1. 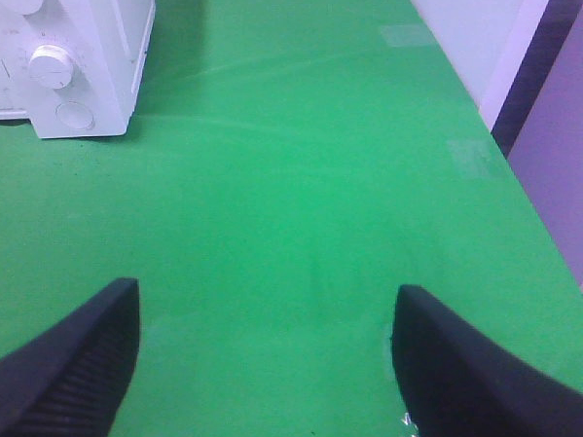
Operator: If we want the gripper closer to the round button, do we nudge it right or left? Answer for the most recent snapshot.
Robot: left
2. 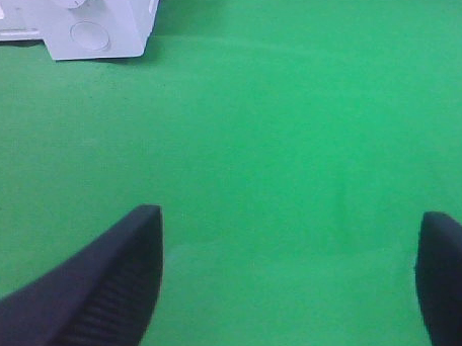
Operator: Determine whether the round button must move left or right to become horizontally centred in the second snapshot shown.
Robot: right
